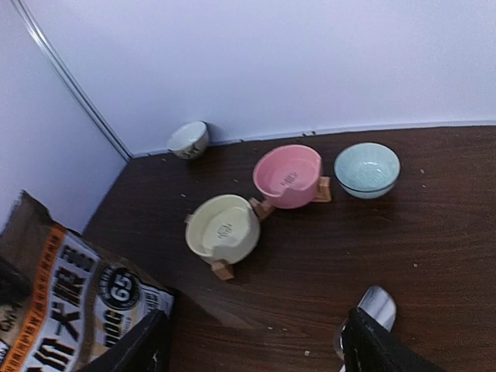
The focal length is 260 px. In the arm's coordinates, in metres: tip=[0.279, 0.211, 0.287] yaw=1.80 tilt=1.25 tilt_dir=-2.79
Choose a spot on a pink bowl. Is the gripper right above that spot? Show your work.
Pink bowl: at (287, 174)
Spot straight below the gripper: (334, 370)
Error right in the picture ~ -0.023 m
Error up in the picture ~ 0.345 m
Picture right, in the arm's axes = (cos(yaw), sin(yaw)) = (cos(1.80), sin(1.80)) = (-0.227, 0.974)
Picture up, in the arm's axes = (-sin(yaw), cos(yaw)) = (-0.974, -0.227)
Move = error right * picture right + error up * picture up = -0.023 * (-0.227, 0.974) + 0.345 * (-0.974, -0.227) = (-0.331, -0.101) m
Target = tip + move = (0.279, 0.211) + (-0.331, -0.101) = (-0.052, 0.110) m
Distance to move = sqrt((-0.331)**2 + (-0.101)**2) = 0.346 m
Lined up (within 0.02 m)? 0.346 >= 0.02, so no
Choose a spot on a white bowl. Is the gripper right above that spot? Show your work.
White bowl: at (367, 167)
Spot straight below the gripper: (334, 370)
Error right in the picture ~ 0.124 m
Error up in the picture ~ 0.304 m
Picture right, in the arm's axes = (cos(yaw), sin(yaw)) = (cos(1.80), sin(1.80)) = (-0.227, 0.974)
Picture up, in the arm's axes = (-sin(yaw), cos(yaw)) = (-0.974, -0.227)
Move = error right * picture right + error up * picture up = 0.124 * (-0.227, 0.974) + 0.304 * (-0.974, -0.227) = (-0.324, 0.052) m
Target = tip + move = (0.279, 0.211) + (-0.324, 0.052) = (-0.045, 0.263) m
Distance to move = sqrt((-0.324)**2 + 0.052**2) = 0.328 m
Lined up (within 0.02 m)? 0.328 >= 0.02, so no
